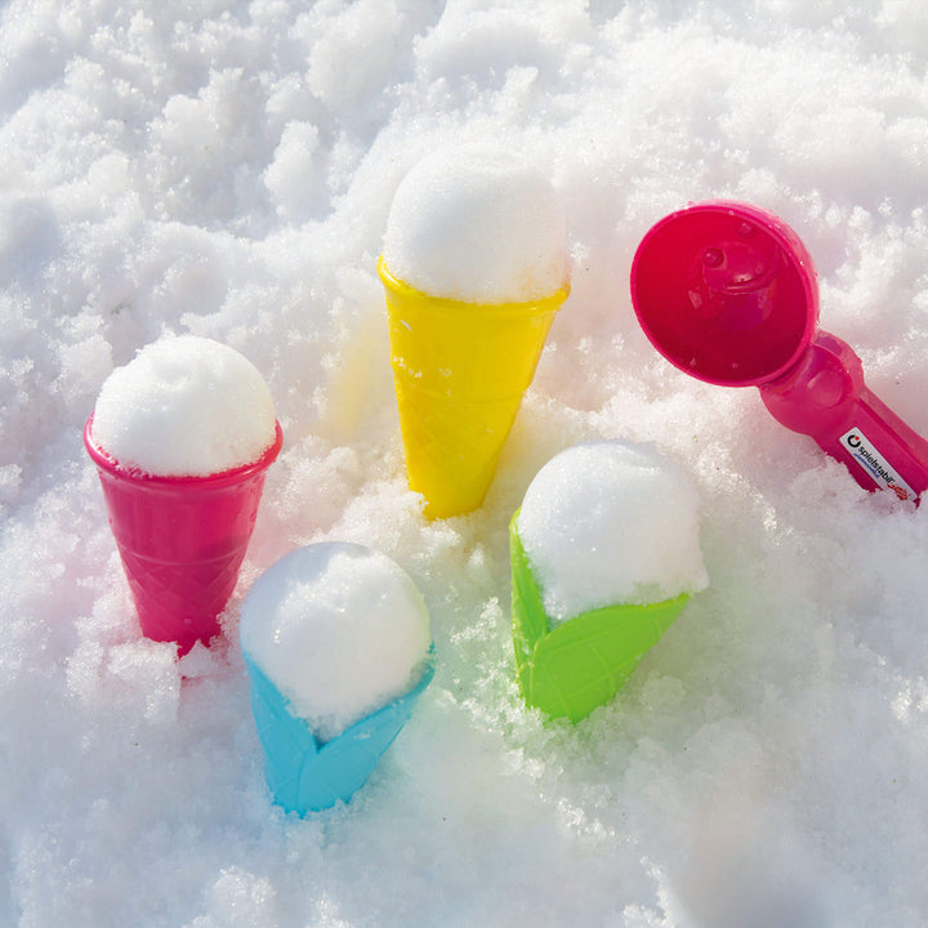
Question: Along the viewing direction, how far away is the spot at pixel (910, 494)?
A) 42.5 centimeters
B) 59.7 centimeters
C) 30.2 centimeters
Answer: B

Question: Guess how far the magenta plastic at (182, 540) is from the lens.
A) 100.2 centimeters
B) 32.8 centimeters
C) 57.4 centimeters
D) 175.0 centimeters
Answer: C

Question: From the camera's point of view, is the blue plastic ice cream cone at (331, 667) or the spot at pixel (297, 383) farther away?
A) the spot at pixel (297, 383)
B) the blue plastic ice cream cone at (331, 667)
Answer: A

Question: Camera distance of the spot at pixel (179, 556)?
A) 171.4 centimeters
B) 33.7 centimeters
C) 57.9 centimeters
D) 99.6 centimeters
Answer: C

